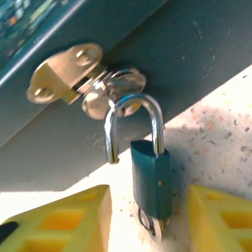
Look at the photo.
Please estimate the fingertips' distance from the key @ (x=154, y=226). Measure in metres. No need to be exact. Around 0.01 metres.
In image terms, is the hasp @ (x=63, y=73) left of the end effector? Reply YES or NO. YES.
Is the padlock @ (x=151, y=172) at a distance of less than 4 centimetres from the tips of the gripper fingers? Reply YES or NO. YES.
